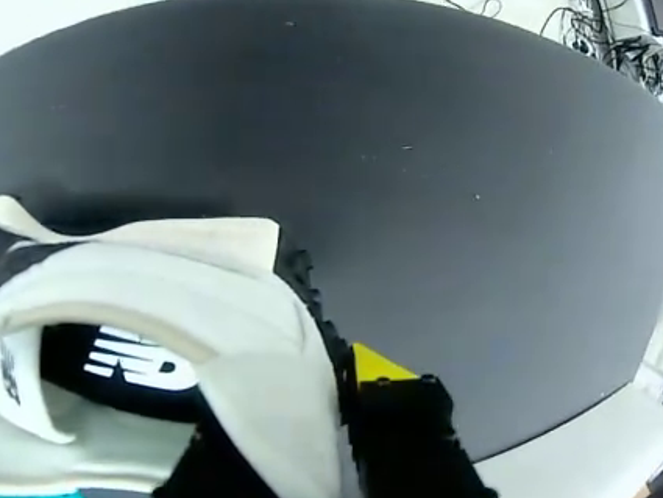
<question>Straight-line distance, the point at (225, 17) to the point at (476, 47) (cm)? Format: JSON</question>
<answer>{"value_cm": 16.0}</answer>
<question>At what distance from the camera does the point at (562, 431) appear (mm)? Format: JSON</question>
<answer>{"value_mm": 279}</answer>
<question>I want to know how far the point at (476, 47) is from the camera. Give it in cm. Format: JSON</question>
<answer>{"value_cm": 17.2}</answer>
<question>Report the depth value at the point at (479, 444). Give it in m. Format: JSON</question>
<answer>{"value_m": 0.266}</answer>
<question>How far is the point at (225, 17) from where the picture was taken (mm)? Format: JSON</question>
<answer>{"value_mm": 148}</answer>
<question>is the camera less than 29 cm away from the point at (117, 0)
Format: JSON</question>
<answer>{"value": false}</answer>
